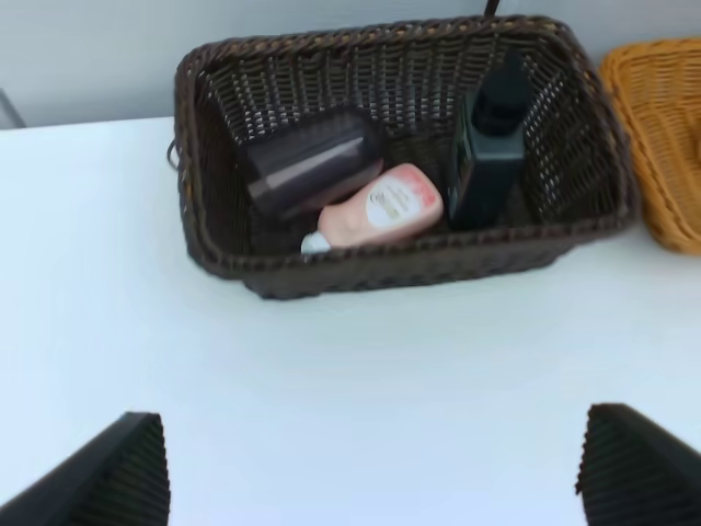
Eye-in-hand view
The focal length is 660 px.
1. Would a 100 millimeters gap between the fingers be wide enough for the dark brown basket at pixel (408, 70)?
no
2. To land on the pink bottle, should the dark brown basket at pixel (408, 70) move up or down on screen?
down
